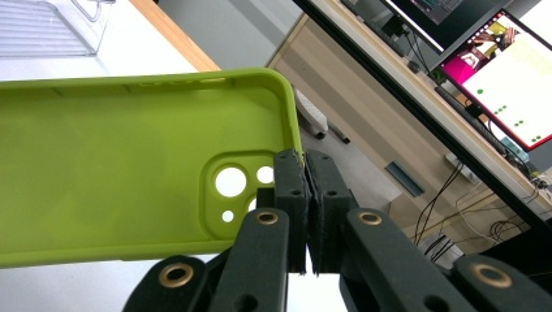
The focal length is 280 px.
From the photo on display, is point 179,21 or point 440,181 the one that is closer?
point 440,181

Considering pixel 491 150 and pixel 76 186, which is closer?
pixel 76 186

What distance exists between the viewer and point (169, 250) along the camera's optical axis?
0.087 m

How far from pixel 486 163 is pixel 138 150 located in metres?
1.453

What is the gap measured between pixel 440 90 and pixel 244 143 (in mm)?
1559

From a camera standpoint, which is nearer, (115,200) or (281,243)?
(281,243)

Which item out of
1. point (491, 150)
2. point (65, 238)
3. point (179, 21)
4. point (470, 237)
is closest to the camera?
point (65, 238)

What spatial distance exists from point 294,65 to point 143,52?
3.795ft

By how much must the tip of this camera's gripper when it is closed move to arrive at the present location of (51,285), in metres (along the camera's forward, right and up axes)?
(0.070, -0.154, -0.078)

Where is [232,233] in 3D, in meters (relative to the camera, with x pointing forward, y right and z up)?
(0.093, -0.014, -0.026)

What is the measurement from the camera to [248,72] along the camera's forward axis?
108 mm

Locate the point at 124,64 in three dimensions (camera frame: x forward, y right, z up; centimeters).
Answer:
(36.0, -19.3, 11.7)

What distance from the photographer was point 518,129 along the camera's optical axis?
136.6cm

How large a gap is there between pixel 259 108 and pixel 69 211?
0.075 meters

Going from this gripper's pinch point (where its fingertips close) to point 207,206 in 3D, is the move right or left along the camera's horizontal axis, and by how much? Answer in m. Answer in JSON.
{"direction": "left", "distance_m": 0.032}

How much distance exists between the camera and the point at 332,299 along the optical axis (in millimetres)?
309

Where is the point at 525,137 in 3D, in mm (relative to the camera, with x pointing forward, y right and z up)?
(1360, 1211, 90)

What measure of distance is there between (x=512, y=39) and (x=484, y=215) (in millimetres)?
834

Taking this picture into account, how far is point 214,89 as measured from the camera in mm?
113

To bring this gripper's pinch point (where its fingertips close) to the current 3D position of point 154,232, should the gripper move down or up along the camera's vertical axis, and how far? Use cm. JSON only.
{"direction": "down", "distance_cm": 1.8}

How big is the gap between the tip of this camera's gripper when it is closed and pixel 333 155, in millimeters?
1921

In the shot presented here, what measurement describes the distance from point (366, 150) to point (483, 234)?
662 mm

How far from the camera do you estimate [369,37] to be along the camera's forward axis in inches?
49.30

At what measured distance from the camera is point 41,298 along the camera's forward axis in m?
0.175

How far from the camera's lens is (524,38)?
1298 mm

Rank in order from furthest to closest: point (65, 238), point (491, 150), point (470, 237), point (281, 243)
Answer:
point (470, 237), point (491, 150), point (65, 238), point (281, 243)

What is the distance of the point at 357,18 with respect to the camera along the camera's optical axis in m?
1.348
